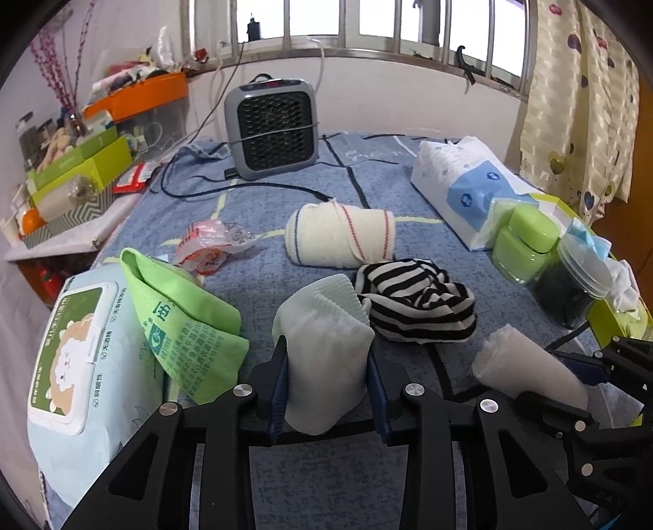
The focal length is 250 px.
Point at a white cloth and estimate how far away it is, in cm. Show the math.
Pixel: (323, 321)
Edge pixels: (288, 360), (369, 348)
Size in the image = √((369 − 288)² + (360 − 348)²) = 82 px
Physical size ≈ 3.4 cm
Depth = focal length × physical size / size in the image = 250 × 3.4 / 82 = 10.4 cm
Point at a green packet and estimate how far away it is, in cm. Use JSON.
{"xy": [191, 330], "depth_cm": 11.0}
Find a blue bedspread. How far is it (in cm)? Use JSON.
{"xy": [345, 482], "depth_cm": 9.0}
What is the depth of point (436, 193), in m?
0.239
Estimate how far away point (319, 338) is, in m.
0.097
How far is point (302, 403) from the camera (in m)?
0.099
